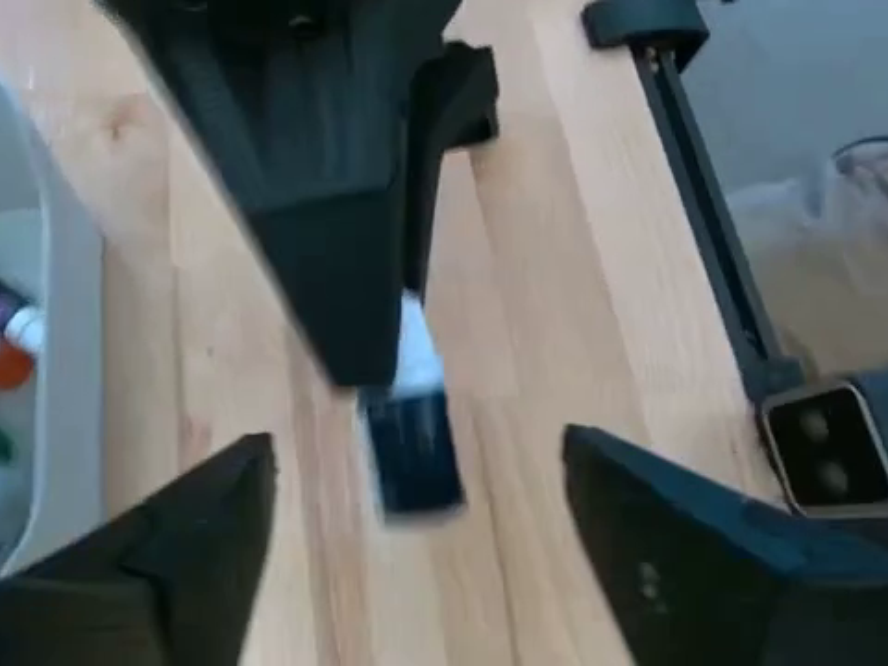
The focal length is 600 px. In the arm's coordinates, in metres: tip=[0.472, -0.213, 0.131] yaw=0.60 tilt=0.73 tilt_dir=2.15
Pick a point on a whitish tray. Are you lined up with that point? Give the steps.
Whitish tray: pixel (60, 239)
Spot straight below the gripper: (415, 444)
Gap right in the image ~ -0.118 m
Gap up in the image ~ 0.090 m
Image right, in the arm's axes = (cos(yaw), sin(yaw)) = (cos(0.60), sin(0.60)) = (0.825, 0.565)
Image up, in the arm's axes = (-sin(yaw), cos(yaw)) = (-0.565, 0.825)
Move = gap right * image right + gap up * image up = -0.118 * (0.825, 0.565) + 0.090 * (-0.565, 0.825) = (-0.148, 0.008) m
Goal = tip + move = (0.472, -0.213) + (-0.148, 0.008) = (0.324, -0.205) m
Length of the move = sqrt((-0.148)**2 + 0.008**2) = 0.148 m
Lined up (within 0.02 m)? 0.148 >= 0.02, so no
